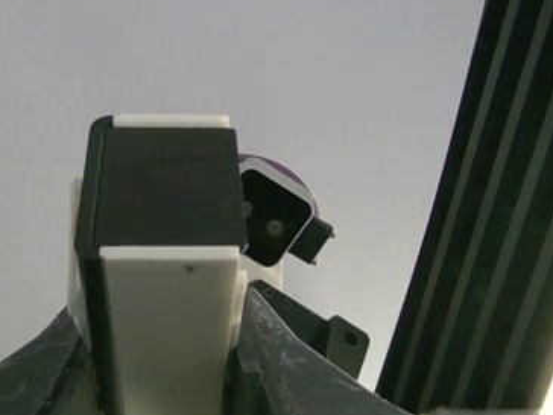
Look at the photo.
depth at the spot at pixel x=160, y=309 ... 4 in.
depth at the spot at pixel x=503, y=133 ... 93 in.
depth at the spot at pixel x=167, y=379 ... 4 in.
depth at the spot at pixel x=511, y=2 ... 91 in.
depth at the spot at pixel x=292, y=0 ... 30 in.
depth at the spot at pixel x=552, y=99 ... 85 in.
